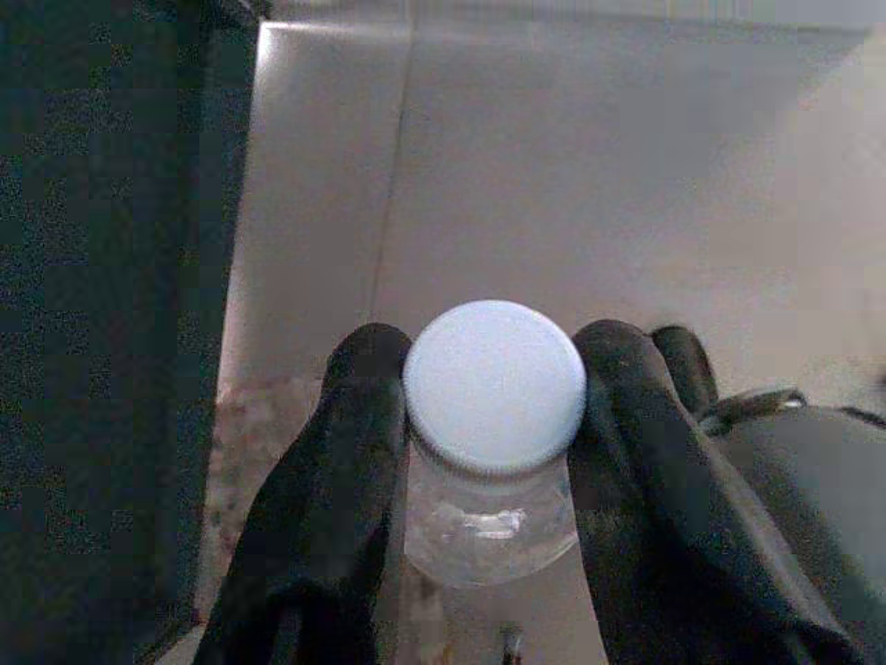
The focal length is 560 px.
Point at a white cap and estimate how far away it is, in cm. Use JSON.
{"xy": [493, 374], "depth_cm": 8.6}
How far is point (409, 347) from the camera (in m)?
0.096
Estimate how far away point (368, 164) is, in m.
0.682
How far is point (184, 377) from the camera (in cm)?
69.5
